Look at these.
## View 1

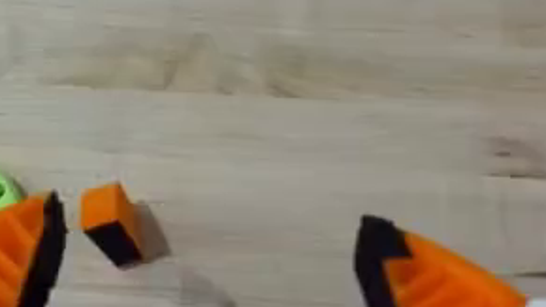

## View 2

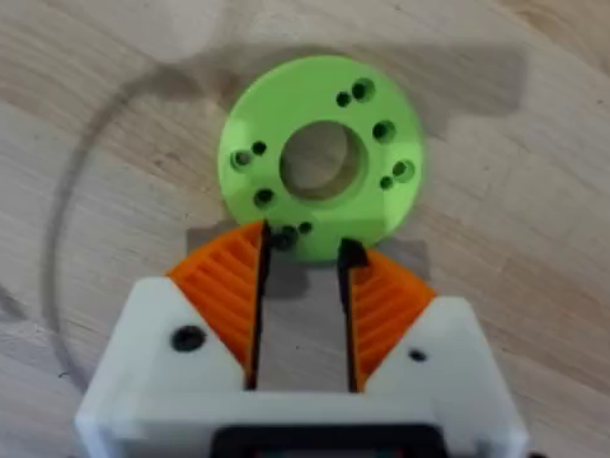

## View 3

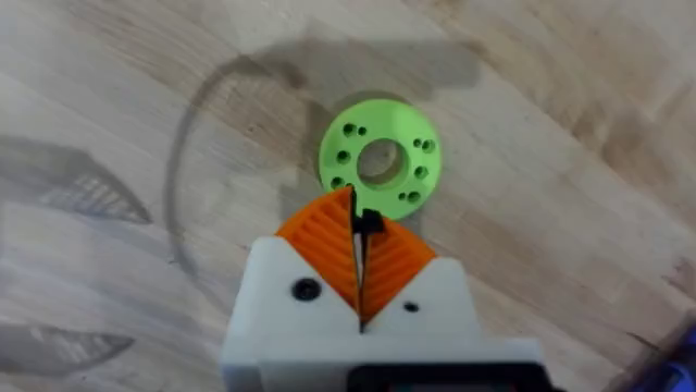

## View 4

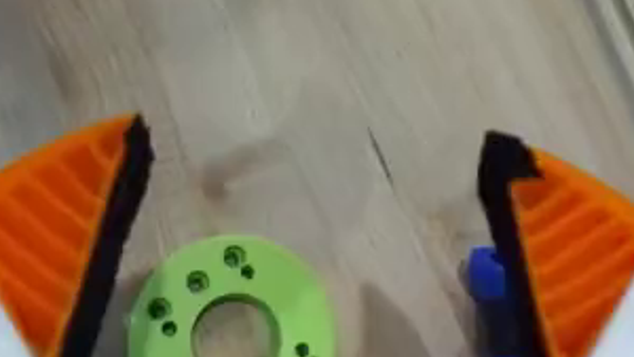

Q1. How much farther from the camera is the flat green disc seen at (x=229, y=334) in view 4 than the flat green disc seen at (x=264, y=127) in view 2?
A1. 15.7 centimetres

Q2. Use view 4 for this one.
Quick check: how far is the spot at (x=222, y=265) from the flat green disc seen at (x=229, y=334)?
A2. 3.2 centimetres

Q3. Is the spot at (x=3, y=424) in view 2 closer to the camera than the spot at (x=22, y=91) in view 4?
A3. yes

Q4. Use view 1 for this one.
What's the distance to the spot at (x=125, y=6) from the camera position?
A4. 47.8 centimetres

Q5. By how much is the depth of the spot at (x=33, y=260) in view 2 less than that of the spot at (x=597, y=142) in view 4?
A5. 21.4 centimetres

